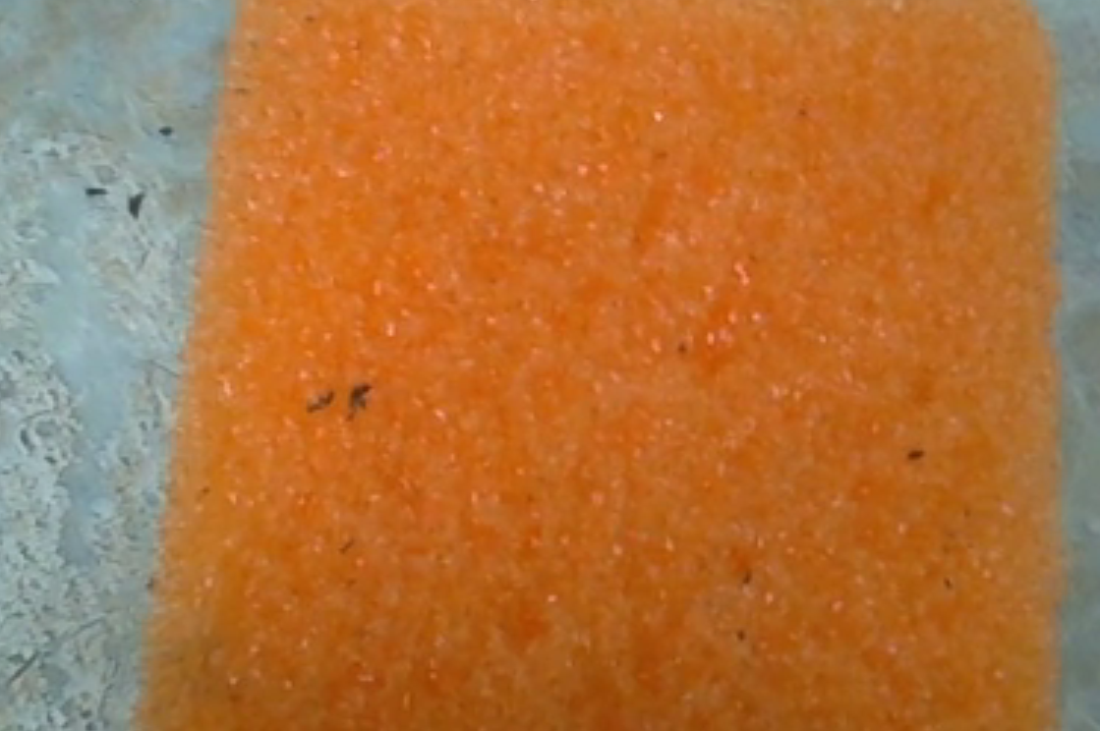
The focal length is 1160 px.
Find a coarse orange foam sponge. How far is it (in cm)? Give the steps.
Pixel: (597, 726)
Opposite edges: (163, 558), (1059, 562)
Size in the image = sqrt((1059 - 163)^2 + (562 - 558)^2) = 896 px
Real size: about 6.5 cm
Depth = focal length * real size / size in the image = 1160 * 6.5 / 896 = 8.4 cm
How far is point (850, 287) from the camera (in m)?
0.088
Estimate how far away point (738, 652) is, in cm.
8.3
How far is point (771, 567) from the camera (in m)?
0.084
